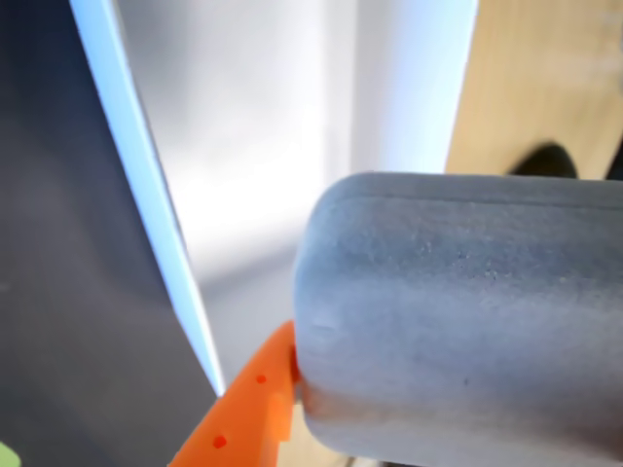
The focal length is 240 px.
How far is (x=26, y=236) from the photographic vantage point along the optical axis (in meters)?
0.190

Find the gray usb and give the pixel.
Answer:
(458, 321)

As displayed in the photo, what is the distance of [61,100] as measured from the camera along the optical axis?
0.171 metres

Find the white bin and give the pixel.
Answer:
[264, 145]

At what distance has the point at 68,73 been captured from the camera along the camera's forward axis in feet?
0.550
